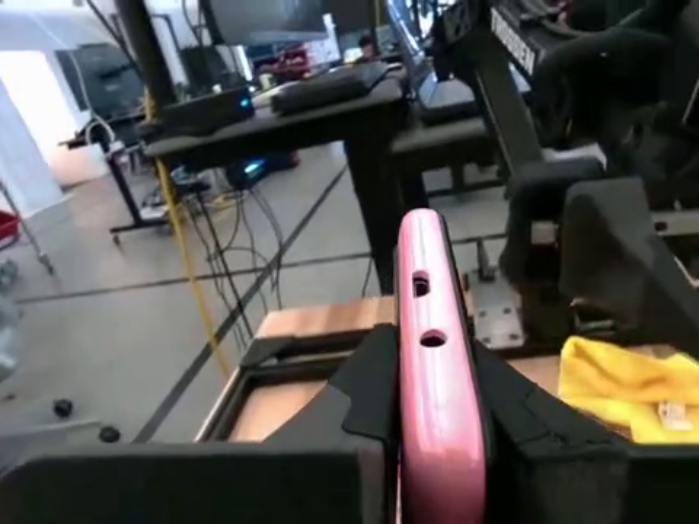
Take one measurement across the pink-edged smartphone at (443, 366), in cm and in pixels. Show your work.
Physical span ≈ 1.2 cm
Edge pixels: (400, 367), (473, 366)
Span in pixels = sqrt((473 - 400)^2 + (367 - 366)^2) = 73 px
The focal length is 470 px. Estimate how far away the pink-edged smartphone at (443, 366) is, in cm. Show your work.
Depth = focal length * physical span / span in pixels = 470 * 1.2 / 73 = 7.7 cm
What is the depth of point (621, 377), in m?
0.411
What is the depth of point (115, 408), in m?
1.844
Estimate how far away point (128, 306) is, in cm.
269.4
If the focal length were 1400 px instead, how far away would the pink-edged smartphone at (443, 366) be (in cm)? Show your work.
Depth = focal length * physical span / span in pixels = 1400 * 1.2 / 73 = 23.0 cm
